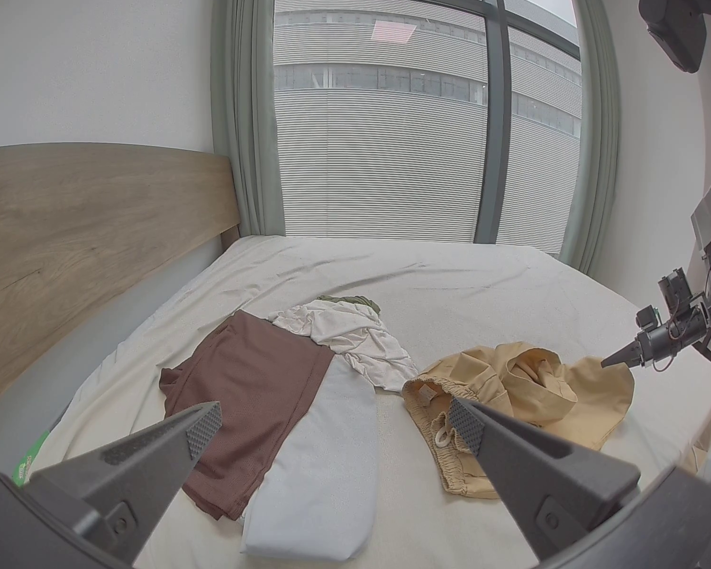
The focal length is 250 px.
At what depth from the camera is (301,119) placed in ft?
4.03

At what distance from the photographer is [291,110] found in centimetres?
119.9

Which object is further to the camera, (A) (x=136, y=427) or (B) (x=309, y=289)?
(B) (x=309, y=289)

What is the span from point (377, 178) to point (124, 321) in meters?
1.40

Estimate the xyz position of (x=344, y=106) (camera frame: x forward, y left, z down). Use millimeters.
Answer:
(1224, 44, -1028)

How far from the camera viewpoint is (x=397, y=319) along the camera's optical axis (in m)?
0.65

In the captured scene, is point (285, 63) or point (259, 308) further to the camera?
point (285, 63)

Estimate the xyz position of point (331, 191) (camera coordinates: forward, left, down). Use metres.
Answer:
(1.404, 0.140, -0.557)

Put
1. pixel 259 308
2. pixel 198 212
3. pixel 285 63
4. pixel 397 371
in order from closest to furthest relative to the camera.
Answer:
1. pixel 397 371
2. pixel 259 308
3. pixel 198 212
4. pixel 285 63

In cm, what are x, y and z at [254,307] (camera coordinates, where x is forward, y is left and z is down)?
(64.7, 28.0, 6.4)

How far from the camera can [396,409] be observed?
0.40 meters

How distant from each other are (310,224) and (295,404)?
1253mm

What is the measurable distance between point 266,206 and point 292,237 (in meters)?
0.23

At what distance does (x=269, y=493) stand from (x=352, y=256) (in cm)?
95.0

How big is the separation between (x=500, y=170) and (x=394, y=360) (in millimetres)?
1474

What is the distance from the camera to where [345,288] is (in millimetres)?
795

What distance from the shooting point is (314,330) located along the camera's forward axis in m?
0.53

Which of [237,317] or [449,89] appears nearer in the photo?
[237,317]

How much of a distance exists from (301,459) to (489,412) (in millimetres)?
300

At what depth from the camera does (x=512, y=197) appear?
1.44 metres

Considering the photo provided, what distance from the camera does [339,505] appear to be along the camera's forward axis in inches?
8.96

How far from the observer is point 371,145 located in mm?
1327

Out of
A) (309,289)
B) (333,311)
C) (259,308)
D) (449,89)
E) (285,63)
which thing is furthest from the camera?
(449,89)
